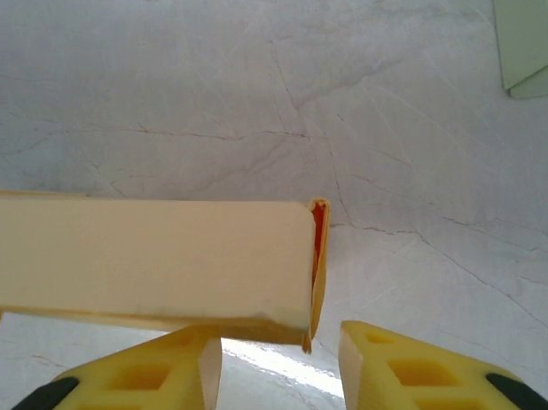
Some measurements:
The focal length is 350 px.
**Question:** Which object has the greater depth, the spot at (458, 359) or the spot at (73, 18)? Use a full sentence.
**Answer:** Between the spot at (458, 359) and the spot at (73, 18), the object deeper in the scene is the spot at (73, 18).

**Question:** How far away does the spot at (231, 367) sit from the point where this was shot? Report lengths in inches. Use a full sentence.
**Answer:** Looking through the camera, the spot at (231, 367) is about 8.1 in away.

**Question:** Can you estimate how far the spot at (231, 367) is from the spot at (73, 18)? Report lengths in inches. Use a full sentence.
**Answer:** The distance from the spot at (73, 18) to the spot at (231, 367) is 9.4 in.

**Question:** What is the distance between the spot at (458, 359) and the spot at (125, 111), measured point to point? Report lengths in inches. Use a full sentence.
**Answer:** Measured in 3D, the distance from the spot at (458, 359) to the spot at (125, 111) is 8.5 in.

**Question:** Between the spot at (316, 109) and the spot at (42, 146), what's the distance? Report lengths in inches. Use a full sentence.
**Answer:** A string stretched from the spot at (316, 109) to the spot at (42, 146) would measure 6.9 in.

